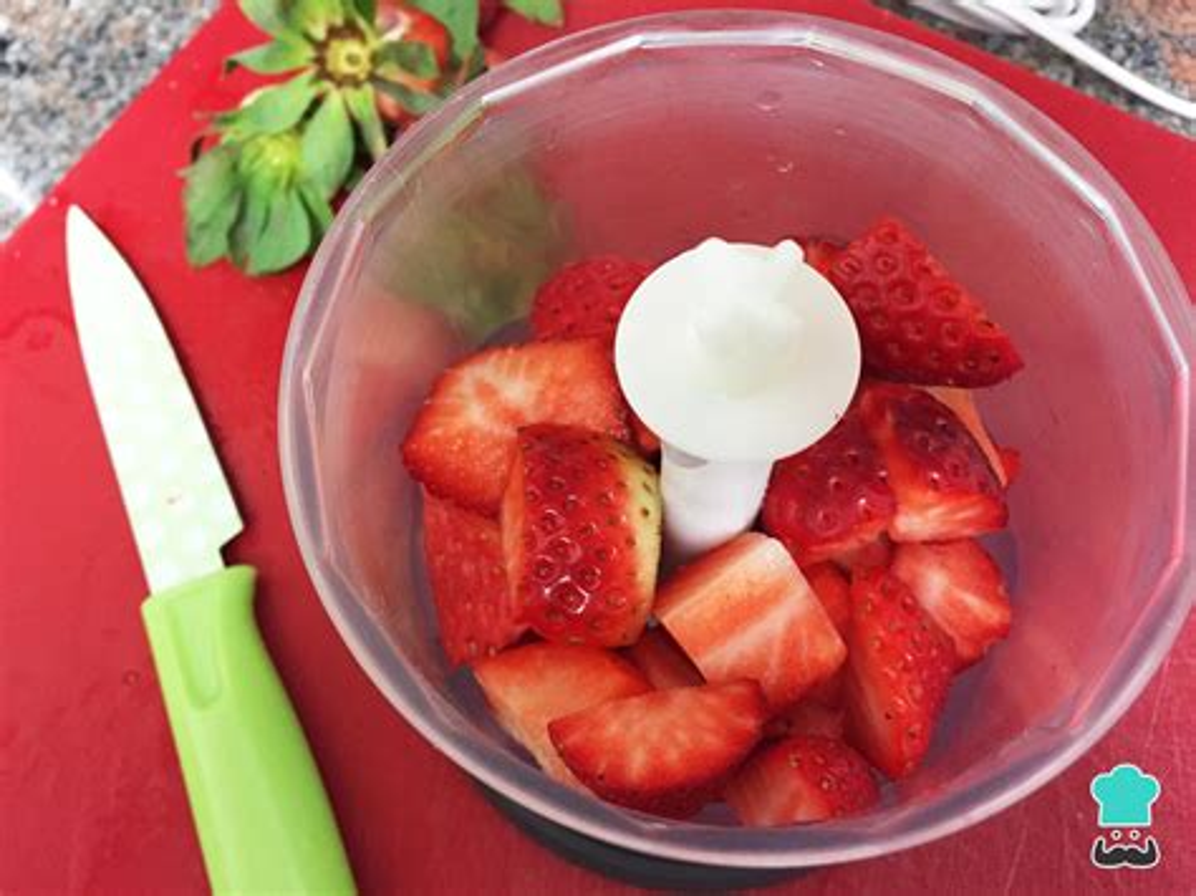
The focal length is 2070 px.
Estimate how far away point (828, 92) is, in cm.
31.8
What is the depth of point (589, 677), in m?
0.29
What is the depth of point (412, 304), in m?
0.32
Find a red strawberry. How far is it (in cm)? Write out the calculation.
Location: (503, 407)
Endpoints: (407, 468), (609, 359)
Size in pixels = sqrt((609 - 407)^2 + (468 - 359)^2) = 230 px
Real size ≈ 3.4 cm
Depth = focal length * real size / size in pixels = 2070 * 3.4 / 230 = 30.6 cm
